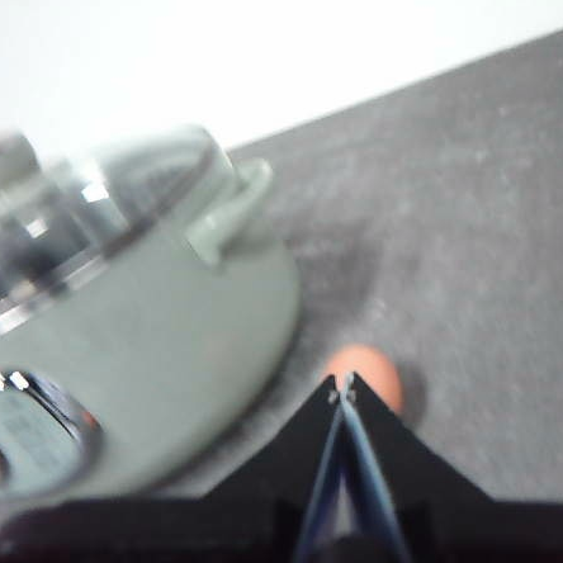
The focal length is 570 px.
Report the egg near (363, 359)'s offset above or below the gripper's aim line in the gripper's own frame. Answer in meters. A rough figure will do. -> The TCP, moving up or down in the gripper's frame to center on the egg near (363, 359), needs to go 0.07 meters down.
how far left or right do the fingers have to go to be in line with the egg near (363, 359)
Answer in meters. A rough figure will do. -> In the left-right direction, the egg near (363, 359) is displaced from the claw by 0.01 meters right.
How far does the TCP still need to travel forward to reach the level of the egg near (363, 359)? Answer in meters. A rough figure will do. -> To be level with the egg near (363, 359), the gripper must still advance 0.15 meters.
